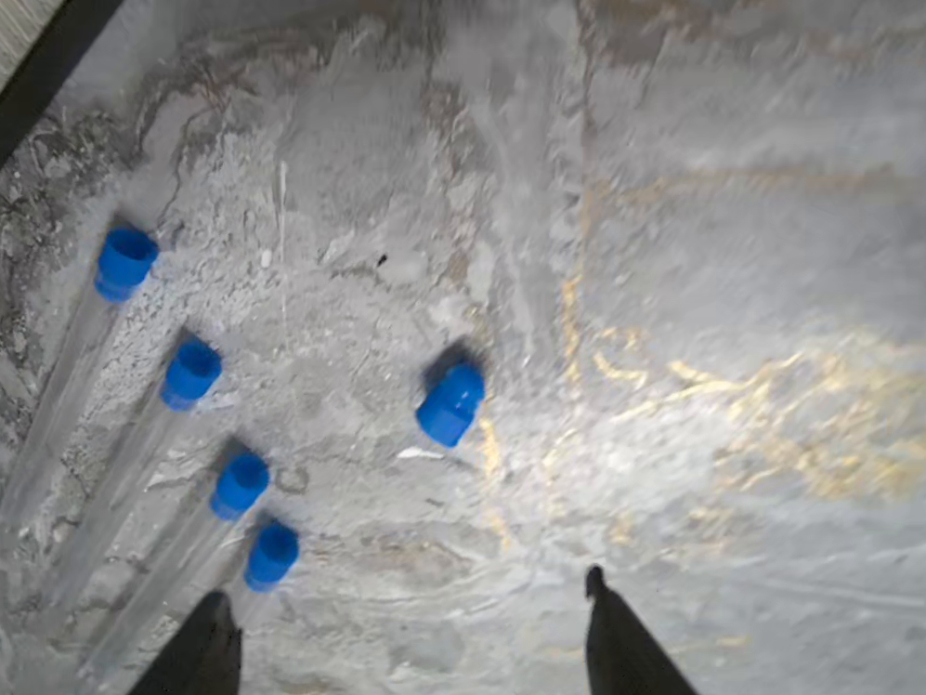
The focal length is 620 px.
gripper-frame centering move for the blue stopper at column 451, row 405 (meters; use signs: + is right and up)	(0.008, -0.028)
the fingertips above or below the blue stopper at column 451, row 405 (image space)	below
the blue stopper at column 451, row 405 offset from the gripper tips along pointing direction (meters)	0.089
